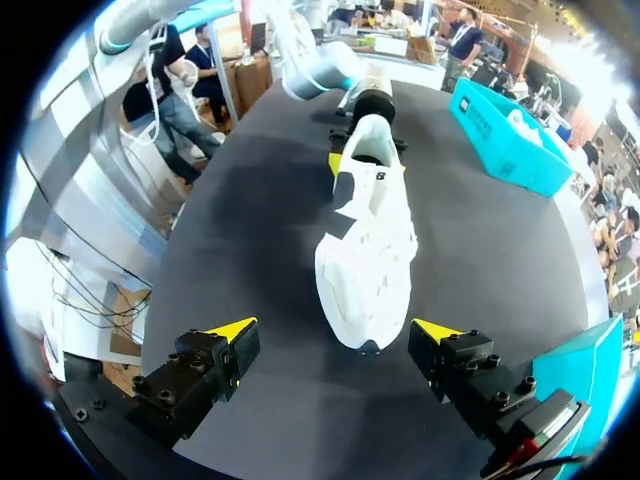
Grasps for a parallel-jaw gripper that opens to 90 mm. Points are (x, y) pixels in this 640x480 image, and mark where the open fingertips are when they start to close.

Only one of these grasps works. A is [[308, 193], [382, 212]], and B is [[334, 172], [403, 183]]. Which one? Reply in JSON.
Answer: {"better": "B", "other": "finger_hits_object"}

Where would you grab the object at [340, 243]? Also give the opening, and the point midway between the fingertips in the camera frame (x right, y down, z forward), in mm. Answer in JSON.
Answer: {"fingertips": [[331, 184], [404, 196]], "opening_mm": 90, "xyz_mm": [41, -68, 245]}

